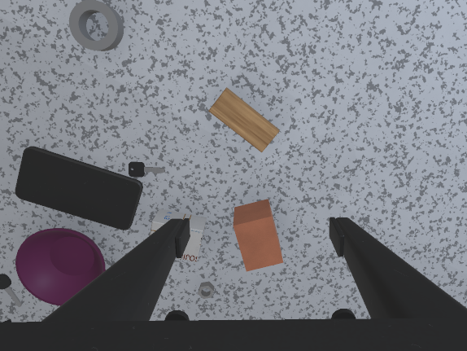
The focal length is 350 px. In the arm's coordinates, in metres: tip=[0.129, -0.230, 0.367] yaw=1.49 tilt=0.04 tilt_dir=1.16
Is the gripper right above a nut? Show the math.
Nut: at (203, 293)
Going straight down, the gripper lands at: (250, 124)
Gap right in the image ≈ -0.067 m
Gap up in the image ≈ -0.238 m
Image right, in the arm's axes = (cos(yaw), sin(yaw)) = (cos(1.49), sin(1.49)) = (0.081, 0.997)
Image up, in the arm's axes = (-sin(yaw), cos(yaw)) = (-0.997, 0.081)
Move = gap right × image right + gap up × image up = -0.067 × (0.081, 0.997) + (-0.238) × (-0.997, 0.081) = (0.232, -0.086) m
New position = tip + move = (0.129, -0.230) + (0.232, -0.086) = (0.361, -0.316) m
Length of the move = √(0.232² + (-0.086)²) = 0.247 m
Lined up (within 0.02 m)? 0.247 ≥ 0.02, so no
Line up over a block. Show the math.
Block: at (244, 120)
Going straight down, the gripper lands at: (250, 124)
Gap right in the image ≈ -0.006 m
Gap up in the image ≈ 0.004 m
Image right, in the arm's axes = (cos(yaw), sin(yaw)) = (cos(1.49), sin(1.49)) = (0.081, 0.997)
Image up, in the arm's axes = (-sin(yaw), cos(yaw)) = (-0.997, 0.081)
Move = gap right × image right + gap up × image up = -0.006 × (0.081, 0.997) + 0.004 × (-0.997, 0.081) = (-0.004, -0.006) m
New position = tip + move = (0.129, -0.230) + (-0.004, -0.006) = (0.125, -0.236) m
Length of the move = √((-0.004)² + (-0.006)²) = 0.007 m
Already lined up (within 0.02 m)? 0.007 < 0.02, so yes
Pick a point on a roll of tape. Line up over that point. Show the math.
Roll of tape: at (82, 18)
Going straight down, the gripper lands at: (250, 124)
Gap right in the image ≈ -0.184 m
Gap up in the image ≈ 0.119 m
Image right, in the arm's axes = (cos(yaw), sin(yaw)) = (cos(1.49), sin(1.49)) = (0.081, 0.997)
Image up, in the arm's axes = (-sin(yaw), cos(yaw)) = (-0.997, 0.081)
Move = gap right × image right + gap up × image up = -0.184 × (0.081, 0.997) + 0.119 × (-0.997, 0.081) = (-0.134, -0.174) m
New position = tip + move = (0.129, -0.230) + (-0.134, -0.174) = (-0.005, -0.404) m
Length of the move = √((-0.134)² + (-0.174)²) = 0.220 m
Already lined up (within 0.02 m)? 0.220 ≥ 0.02, so no
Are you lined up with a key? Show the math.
Key: at (141, 169)
Going straight down, the gripper lands at: (250, 124)
Gap right in the image ≈ -0.137 m
Gap up in the image ≈ -0.059 m
Image right, in the arm's axes = (cos(yaw), sin(yaw)) = (cos(1.49), sin(1.49)) = (0.081, 0.997)
Image up, in the arm's axes = (-sin(yaw), cos(yaw)) = (-0.997, 0.081)
Move = gap right × image right + gap up × image up = -0.137 × (0.081, 0.997) + (-0.059) × (-0.997, 0.081) = (0.048, -0.141) m
New position = tip + move = (0.129, -0.230) + (0.048, -0.141) = (0.177, -0.371) m
Length of the move = √(0.048² + (-0.141)²) = 0.149 m
Lined up (within 0.02 m)? 0.149 ≥ 0.02, so no
